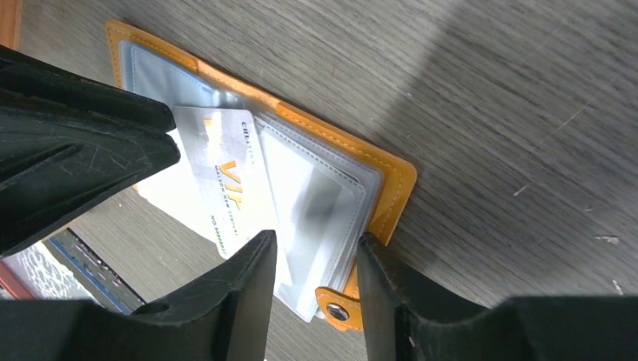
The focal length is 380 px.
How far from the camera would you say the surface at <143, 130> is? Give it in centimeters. About 14.8 cm.
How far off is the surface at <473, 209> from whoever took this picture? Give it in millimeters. The depth is 120 mm.
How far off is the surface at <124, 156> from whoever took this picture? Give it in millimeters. The surface at <124, 156> sits about 148 mm away.
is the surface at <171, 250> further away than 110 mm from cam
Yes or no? Yes.
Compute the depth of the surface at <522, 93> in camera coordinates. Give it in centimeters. Its depth is about 9.7 cm.
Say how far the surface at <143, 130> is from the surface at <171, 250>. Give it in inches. It's about 5.7 in.
